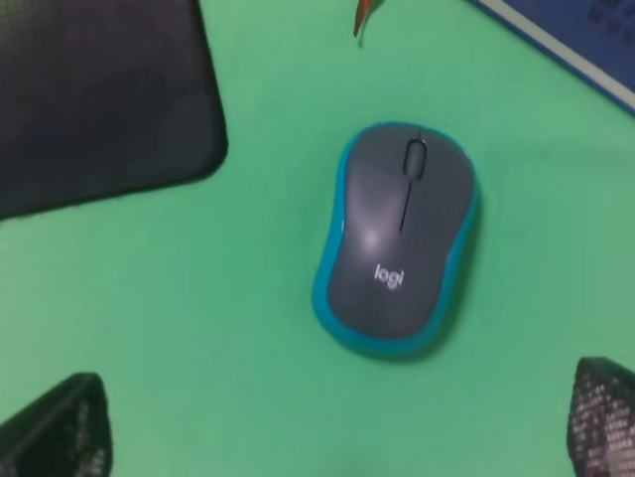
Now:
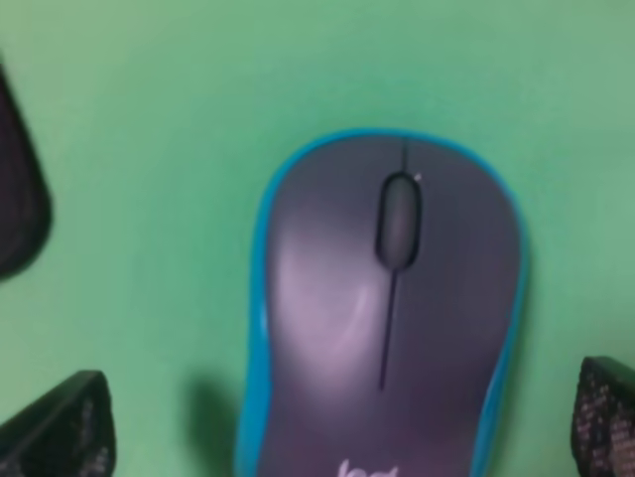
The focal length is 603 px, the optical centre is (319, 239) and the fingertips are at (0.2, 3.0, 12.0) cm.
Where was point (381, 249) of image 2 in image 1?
[405, 170]
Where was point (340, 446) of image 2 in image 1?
[376, 260]
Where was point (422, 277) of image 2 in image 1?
[425, 187]
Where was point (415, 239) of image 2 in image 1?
[422, 167]
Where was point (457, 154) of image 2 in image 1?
[445, 137]
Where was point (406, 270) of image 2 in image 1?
[417, 181]
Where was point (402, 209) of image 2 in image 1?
[417, 153]
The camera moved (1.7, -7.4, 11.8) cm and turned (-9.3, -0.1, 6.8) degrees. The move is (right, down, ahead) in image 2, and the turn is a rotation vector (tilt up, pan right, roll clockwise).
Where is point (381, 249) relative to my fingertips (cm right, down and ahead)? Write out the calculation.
Same point in image 1: (405, 170)
Lens distortion: small
Without the rotation = (405, 170) rotated by (9.3, 0.1, -6.8) degrees = (394, 58)
Disparity in y = 58 - 249 = -191 px
Pixels from centre = 58 - 239 = -181 px
Depth = (focal length * move down - pixels from centre * move ahead) / disparity = (603 * (-7.4) - (-181) * 11.8) / (-191) = (-4462.2 - (-2135.8)) / (-191) = -2326.4 / (-191) = 12.2 cm
Right of the camera = (x - centre x) * depth / focal length = (381 - 319) * 12.2 / 603 = 1.3 cm
Down from the camera = (y - centre y) * depth / focal length = (249 - 239) * 12.2 / 603 = 0.2 cm
Offset = (right, down, depth) - fingertips = (1.3, 0.2, 12.2) - (0.2, 3.0, 12.0) = (1.1, -2.8, 0.2) cm
Between the fingers? no
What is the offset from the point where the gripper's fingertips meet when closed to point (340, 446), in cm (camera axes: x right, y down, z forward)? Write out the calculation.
Same point in image 1: (376, 260)
Lens distortion: small
Without the rotation = (376, 260) rotated by (9.3, 0.1, -6.8) degrees = (374, 155)
Disparity in y = 155 - 446 = -291 px
Pixels from centre = 155 - 239 = -84 px
Depth = (focal length * move down - pixels from centre * move ahead) / disparity = (603 * (-7.4) - (-84) * 11.8) / (-291) = (-4462.2 - (-991.2)) / (-291) = -3471 / (-291) = 11.9 cm
Right of the camera = (x - centre x) * depth / focal length = (340 - 319) * 11.9 / 603 = 0.4 cm
Down from the camera = (y - centre y) * depth / focal length = (446 - 239) * 11.9 / 603 = 4.1 cm
Offset = (right, down, depth) - fingertips = (0.4, 4.1, 11.9) - (0.2, 3.0, 12.0) = (0.2, 1.1, -0.1) cm
Between the fingers? yes
